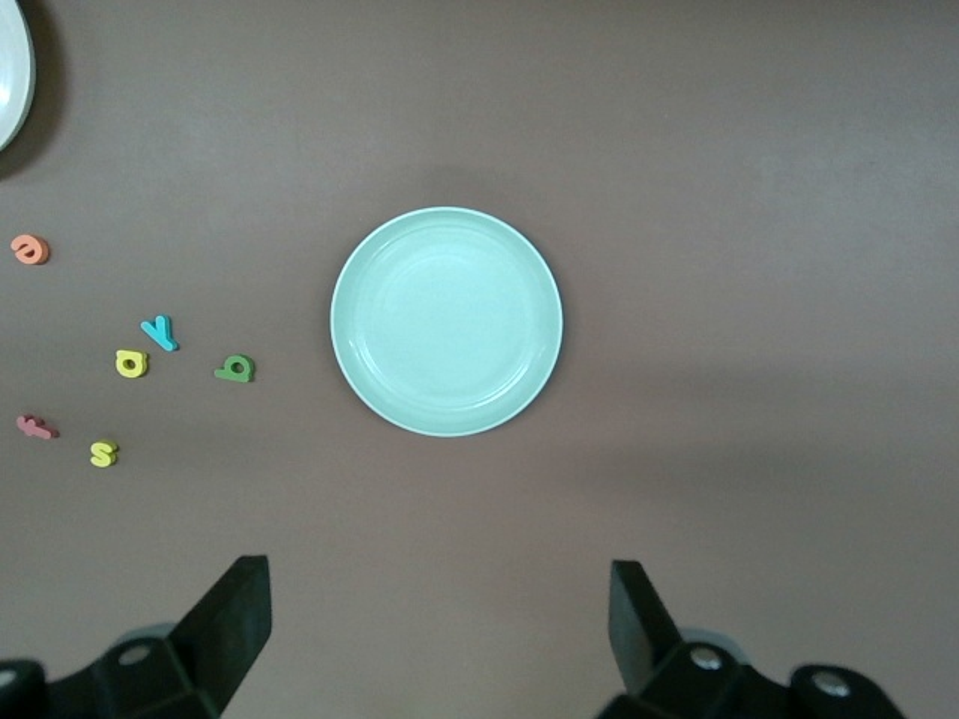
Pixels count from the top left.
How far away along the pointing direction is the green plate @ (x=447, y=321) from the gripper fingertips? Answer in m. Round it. Looks like 0.36 m.
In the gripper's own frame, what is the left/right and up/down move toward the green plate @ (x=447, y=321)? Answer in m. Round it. You'd move 0.02 m to the left and 0.05 m up.
